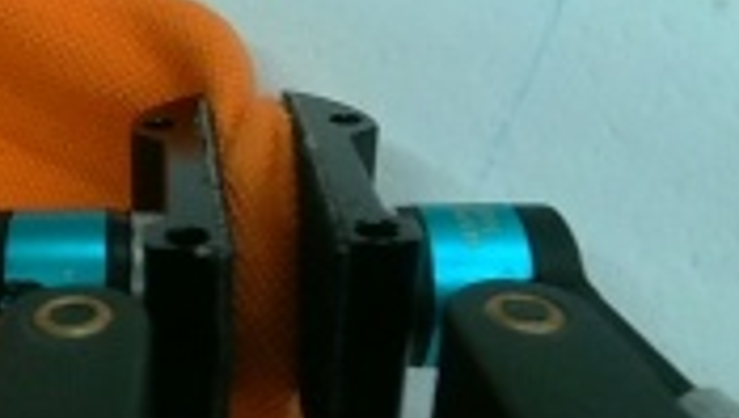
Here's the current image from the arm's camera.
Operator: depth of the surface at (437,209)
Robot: 9.2 cm
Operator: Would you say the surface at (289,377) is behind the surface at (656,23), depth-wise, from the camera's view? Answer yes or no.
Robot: no
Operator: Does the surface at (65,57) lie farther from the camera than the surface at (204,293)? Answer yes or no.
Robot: yes
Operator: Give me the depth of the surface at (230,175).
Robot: 10.0 cm
